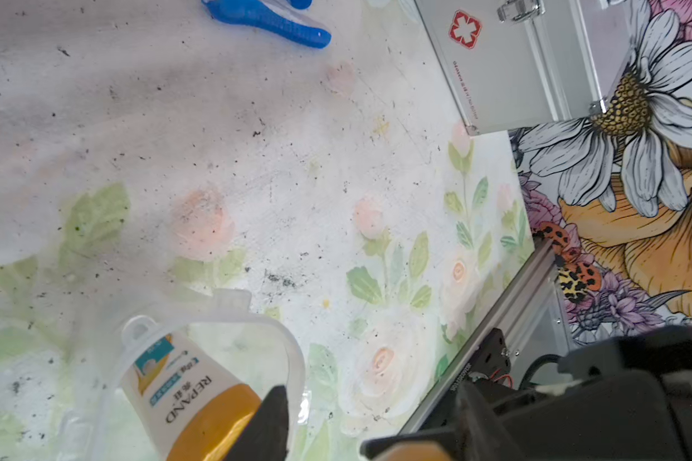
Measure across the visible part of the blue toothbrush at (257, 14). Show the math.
Real size ≈ 10.3 cm
Endpoints: (206, 0), (331, 36)
Apparent size = √((331 − 206)² + (36 − 0)²) = 130 px
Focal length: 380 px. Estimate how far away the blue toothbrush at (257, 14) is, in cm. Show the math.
Distance from the camera = focal length × real size / apparent size = 380 × 10.3 / 130 = 30.1 cm
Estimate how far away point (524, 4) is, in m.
0.363
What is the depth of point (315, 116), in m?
0.340
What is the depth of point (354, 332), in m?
0.362
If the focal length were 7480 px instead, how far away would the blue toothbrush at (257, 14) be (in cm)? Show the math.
Distance from the camera = focal length × real size / apparent size = 7480 × 10.3 / 130 = 592.6 cm
